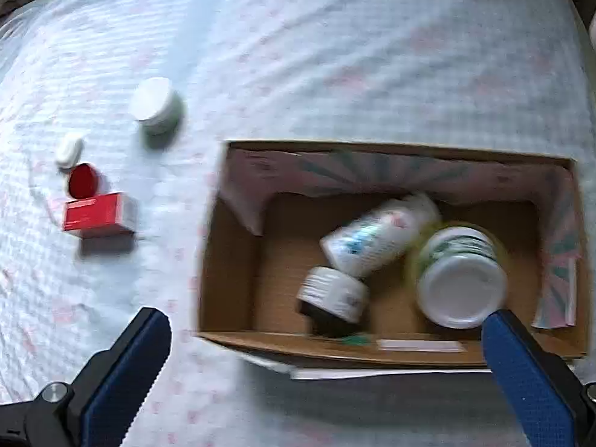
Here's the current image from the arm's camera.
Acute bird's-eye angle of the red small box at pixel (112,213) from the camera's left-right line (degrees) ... 3
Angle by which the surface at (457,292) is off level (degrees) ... 33
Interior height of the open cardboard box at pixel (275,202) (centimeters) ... 9
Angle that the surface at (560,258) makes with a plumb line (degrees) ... 0
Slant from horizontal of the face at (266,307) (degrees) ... 2
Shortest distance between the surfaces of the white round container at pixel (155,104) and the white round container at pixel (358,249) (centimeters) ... 27
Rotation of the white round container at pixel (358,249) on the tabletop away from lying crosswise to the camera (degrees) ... 26
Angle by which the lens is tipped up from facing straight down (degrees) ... 21
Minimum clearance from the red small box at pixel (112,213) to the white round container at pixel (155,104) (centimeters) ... 10
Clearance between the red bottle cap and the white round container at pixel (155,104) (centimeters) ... 9
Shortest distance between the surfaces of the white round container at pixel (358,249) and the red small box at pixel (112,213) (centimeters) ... 24
